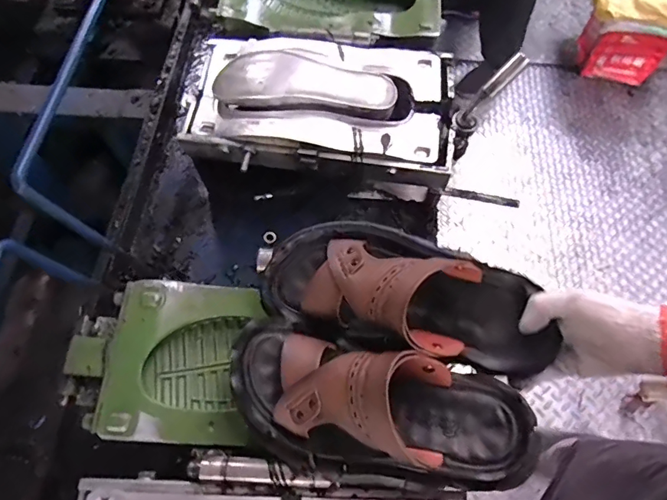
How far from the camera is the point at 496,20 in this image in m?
1.567

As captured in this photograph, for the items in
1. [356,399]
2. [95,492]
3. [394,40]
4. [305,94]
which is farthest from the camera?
[394,40]

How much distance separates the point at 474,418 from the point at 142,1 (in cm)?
135.9

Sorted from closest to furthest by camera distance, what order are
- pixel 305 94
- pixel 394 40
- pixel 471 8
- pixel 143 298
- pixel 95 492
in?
pixel 95 492 < pixel 143 298 < pixel 305 94 < pixel 394 40 < pixel 471 8

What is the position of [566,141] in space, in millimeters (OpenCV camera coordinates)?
(793, -370, 1550)

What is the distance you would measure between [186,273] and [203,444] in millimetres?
301

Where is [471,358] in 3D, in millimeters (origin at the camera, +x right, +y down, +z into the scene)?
(131, 104, 435)

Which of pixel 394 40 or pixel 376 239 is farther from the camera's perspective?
pixel 394 40

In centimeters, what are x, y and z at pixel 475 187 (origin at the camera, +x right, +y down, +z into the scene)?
(47.5, -20.8, 152.7)

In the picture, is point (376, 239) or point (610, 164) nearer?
point (376, 239)

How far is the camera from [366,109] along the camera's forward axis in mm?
626

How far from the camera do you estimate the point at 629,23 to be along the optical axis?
147.0 centimetres

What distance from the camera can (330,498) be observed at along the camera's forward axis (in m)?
0.429

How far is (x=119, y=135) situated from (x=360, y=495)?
941mm

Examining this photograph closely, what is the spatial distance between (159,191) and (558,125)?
1386 mm

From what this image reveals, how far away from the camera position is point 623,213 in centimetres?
142.9

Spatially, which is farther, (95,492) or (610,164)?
(610,164)

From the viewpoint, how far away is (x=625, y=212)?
1431mm

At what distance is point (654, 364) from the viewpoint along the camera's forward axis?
383 millimetres

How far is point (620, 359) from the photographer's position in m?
0.399

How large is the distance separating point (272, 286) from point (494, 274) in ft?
0.733

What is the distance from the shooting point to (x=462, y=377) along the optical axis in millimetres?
437

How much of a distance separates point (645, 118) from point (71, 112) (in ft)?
5.735
